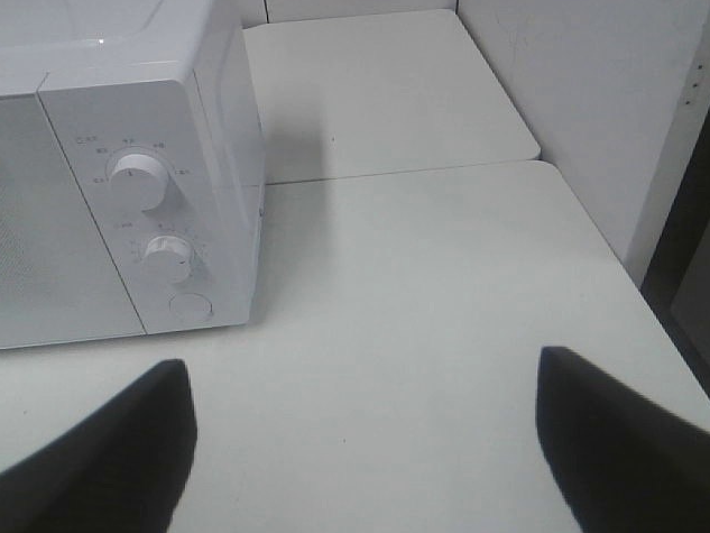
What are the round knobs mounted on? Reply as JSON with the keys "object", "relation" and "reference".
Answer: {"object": "round knobs", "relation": "on", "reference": "front of the white box-like unit"}
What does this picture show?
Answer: It shows a pale surface with a white box-like unit carrying round knobs at the upper left, a light upright panel at the right, and two dark, blurry gripper fingers at the bottom.
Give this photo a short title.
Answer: White control box with knobs
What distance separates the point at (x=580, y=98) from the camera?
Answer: around 59.6 cm
